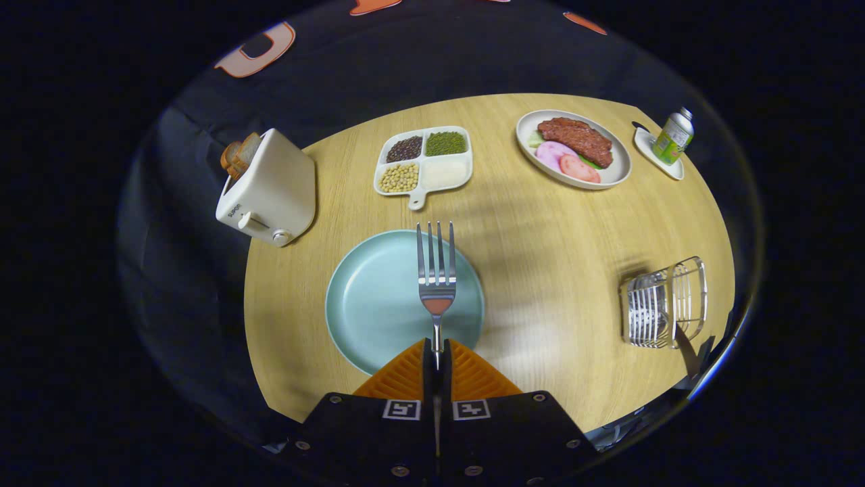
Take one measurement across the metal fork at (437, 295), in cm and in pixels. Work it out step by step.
True size ≈ 2.5 cm
Edge pixels: (420, 296), (455, 295)
Size in pixels = √((455 - 420)² + (296 - 295)²) = 35 px
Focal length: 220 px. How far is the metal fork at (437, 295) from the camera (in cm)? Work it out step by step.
Distance from the camera = focal length × true size / size in pixels = 220 × 2.5 / 35 = 15.7 cm
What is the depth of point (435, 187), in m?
0.32
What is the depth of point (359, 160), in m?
0.41
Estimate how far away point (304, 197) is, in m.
0.34
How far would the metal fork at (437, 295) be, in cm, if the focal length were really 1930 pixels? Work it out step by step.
Distance from the camera = focal length × true size / size in pixels = 1930 × 2.5 / 35 = 137.9 cm
